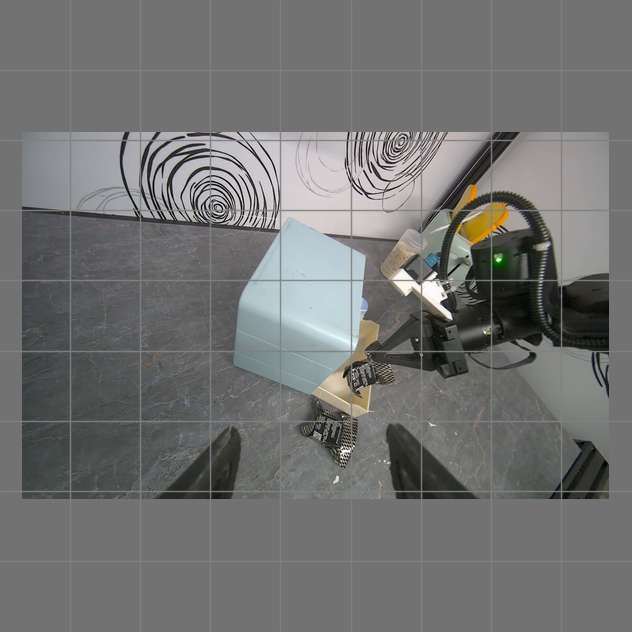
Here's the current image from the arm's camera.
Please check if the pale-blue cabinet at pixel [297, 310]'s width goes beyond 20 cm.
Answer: no
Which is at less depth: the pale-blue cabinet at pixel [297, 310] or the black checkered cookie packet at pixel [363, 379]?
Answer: the pale-blue cabinet
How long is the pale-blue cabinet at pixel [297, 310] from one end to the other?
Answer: approximately 21.8 cm
